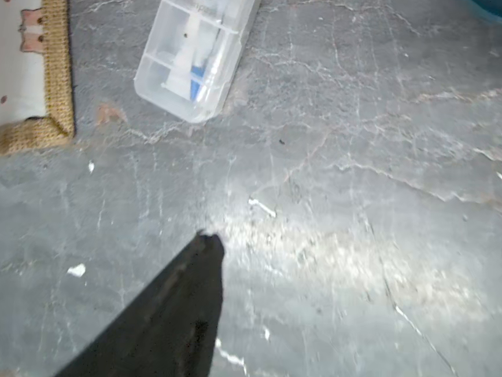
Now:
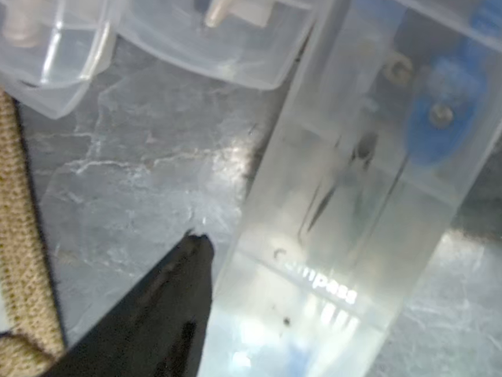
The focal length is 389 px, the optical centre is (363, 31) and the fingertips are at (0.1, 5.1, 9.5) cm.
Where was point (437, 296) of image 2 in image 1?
[277, 44]
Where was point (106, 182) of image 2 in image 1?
[109, 13]
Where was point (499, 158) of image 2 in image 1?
out of view
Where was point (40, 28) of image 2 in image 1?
out of view
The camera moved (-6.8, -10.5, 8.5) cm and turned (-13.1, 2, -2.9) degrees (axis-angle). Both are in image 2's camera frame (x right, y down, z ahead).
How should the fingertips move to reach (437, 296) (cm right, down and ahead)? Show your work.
Same point in image 1: (277, 44)
Lens distortion: small
Corrected for the turn = (277, 44) rotated by (13.1, -2, 2.9) degrees = (262, -51)
Disparity in y = -51 - 296 = -347 px
Pixels from centre = -51 - 31 = -82 px
Depth = (focal length * move down - pixels from centre * move ahead) / disparity = (389 * (-10.5) - (-82) * 8.5) / (-347) = (-4084.5 - (-697)) / (-347) = -3387.5 / (-347) = 9.8 cm
Right of the camera: about 1.9 cm
Down from the camera: about 6.2 cm
Offset = (right, down, depth) - fingertips = (1.9, 6.2, 9.8) - (0.1, 5.1, 9.5) = (1.8, 1.1, 0.3) cm
Would closing now pinch that exact spot? maybe
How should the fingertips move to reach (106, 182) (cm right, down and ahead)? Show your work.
Same point in image 1: (109, 13)
Lens distortion: small
Corrected for the turn = (109, 13) rotated by (13.1, -2, 2.9) degrees = (81, -95)
Disparity in y = -95 - 182 = -277 px
Pixels from centre = -95 - 31 = -126 px
Depth = (focal length * move down - pixels from centre * move ahead) / disparity = (389 * (-10.5) - (-126) * 8.5) / (-277) = (-4084.5 - (-1071)) / (-277) = -3013.5 / (-277) = 10.9 cm
Right of the camera: about -7.2 cm
Down from the camera: about 3.9 cm
Offset = (right, down, depth) - fingertips = (-7.2, 3.9, 10.9) - (0.1, 5.1, 9.5) = (-7.3, -1.2, 1.4) cm
Would closing now pinch that exact spot? no
